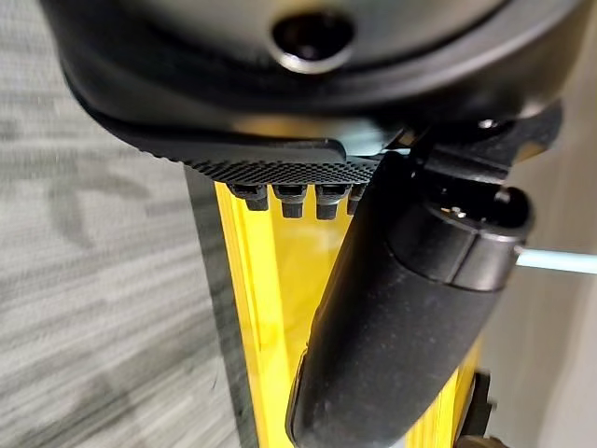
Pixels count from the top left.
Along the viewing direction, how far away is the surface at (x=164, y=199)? approx. 25.2 in
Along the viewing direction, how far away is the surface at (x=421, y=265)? approx. 2.4 in
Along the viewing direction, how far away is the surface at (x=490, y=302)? approx. 2.5 in
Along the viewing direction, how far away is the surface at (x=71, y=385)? approx. 21.1 in
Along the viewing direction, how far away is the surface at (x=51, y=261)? approx. 19.6 in
